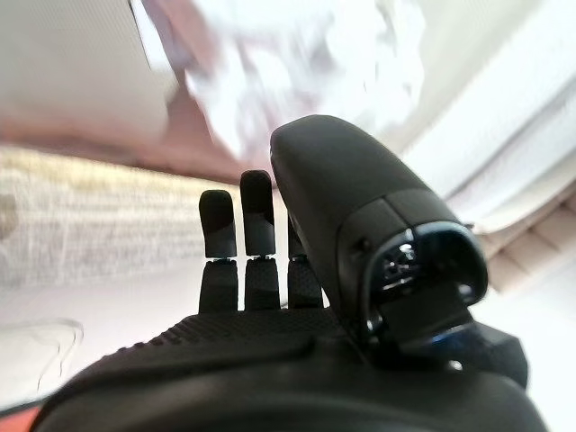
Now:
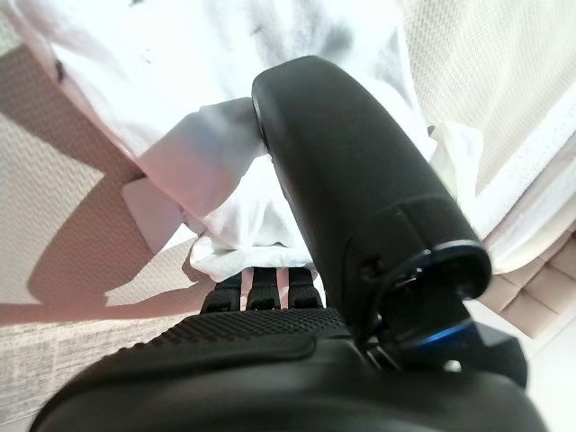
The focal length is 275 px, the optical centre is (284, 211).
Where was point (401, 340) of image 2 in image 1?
on the gripper
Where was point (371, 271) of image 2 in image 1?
on the gripper
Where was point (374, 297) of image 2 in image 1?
on the gripper
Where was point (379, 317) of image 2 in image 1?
on the gripper
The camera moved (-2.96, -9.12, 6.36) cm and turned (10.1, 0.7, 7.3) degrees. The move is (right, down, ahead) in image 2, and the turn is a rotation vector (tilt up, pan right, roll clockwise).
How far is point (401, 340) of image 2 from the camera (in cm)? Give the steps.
Same point in image 1: it moves with the camera, so can't triangulate
Estimated depth: about 4.9 cm
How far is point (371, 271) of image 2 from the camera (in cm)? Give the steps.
Same point in image 1: it moves with the camera, so can't triangulate
Estimated depth: about 5.0 cm
